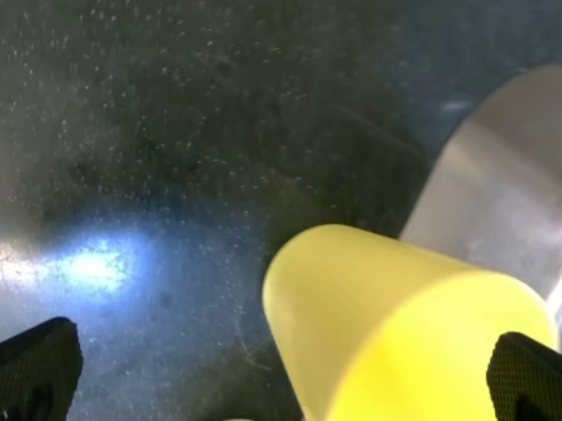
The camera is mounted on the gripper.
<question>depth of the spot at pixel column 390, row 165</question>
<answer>I'd say 18.7 cm.</answer>
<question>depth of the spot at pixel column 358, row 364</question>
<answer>I'd say 9.6 cm.</answer>
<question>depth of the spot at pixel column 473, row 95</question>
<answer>I'd say 19.2 cm.</answer>
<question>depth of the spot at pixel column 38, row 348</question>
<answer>I'd say 8.0 cm.</answer>
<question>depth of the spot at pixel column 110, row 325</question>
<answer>I'd say 15.9 cm.</answer>
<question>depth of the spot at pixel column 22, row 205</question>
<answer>I'd say 13.7 cm.</answer>
